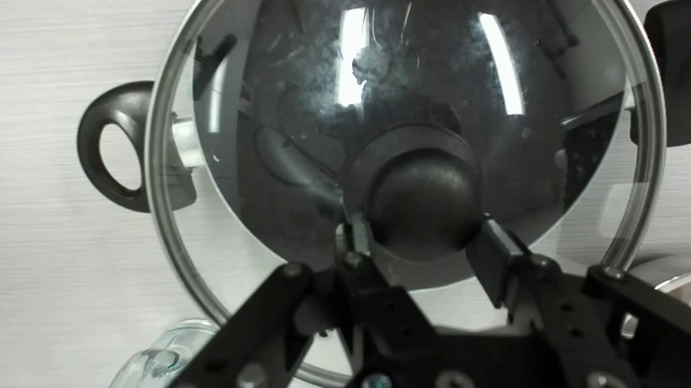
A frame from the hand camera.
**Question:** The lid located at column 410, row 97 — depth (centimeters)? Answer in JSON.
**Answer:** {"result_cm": 19.8}

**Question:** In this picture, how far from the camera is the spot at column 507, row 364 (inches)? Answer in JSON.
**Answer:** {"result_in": 3.4}

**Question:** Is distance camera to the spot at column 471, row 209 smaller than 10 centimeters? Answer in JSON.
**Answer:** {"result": false}

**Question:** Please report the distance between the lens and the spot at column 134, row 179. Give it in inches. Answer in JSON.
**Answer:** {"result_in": 14.9}

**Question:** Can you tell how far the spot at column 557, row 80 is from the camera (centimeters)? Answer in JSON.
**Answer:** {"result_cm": 20.0}

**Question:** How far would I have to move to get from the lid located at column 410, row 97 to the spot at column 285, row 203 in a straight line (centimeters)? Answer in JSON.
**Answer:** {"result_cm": 8.9}

